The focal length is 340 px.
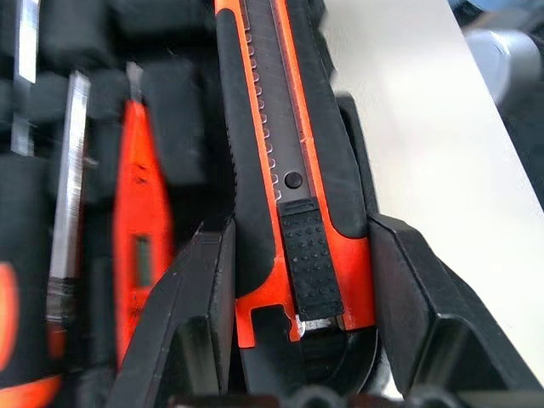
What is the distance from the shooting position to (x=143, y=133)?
0.122 meters

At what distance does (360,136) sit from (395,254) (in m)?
0.051

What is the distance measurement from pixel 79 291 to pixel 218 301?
67 millimetres

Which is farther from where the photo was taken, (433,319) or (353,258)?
(353,258)

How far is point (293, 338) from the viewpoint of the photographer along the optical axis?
0.285 ft

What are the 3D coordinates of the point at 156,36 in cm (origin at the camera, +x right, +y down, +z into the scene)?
(-4.9, -7.2, 14.3)

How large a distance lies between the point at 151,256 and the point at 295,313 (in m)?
0.049

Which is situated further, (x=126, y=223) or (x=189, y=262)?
(x=126, y=223)

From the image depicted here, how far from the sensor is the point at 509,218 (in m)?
0.143

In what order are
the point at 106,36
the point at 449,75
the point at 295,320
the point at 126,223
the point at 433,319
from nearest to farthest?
the point at 433,319 → the point at 295,320 → the point at 126,223 → the point at 106,36 → the point at 449,75

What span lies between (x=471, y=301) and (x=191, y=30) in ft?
0.468

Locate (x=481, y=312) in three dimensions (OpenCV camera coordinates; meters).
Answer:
(0.039, 0.020, 0.062)

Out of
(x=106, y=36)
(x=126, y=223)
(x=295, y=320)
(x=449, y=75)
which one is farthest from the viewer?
(x=449, y=75)

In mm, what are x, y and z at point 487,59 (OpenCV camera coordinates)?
(193, -131, 299)

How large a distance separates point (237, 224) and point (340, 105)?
5.6 centimetres

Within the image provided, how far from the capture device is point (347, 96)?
4.73 inches

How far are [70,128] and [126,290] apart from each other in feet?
0.205

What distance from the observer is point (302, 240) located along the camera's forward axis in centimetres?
9.3

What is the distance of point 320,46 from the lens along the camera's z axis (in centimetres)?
12.4

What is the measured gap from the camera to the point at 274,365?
87 mm

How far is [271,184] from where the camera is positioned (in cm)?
10.1

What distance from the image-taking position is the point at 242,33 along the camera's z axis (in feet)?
0.388
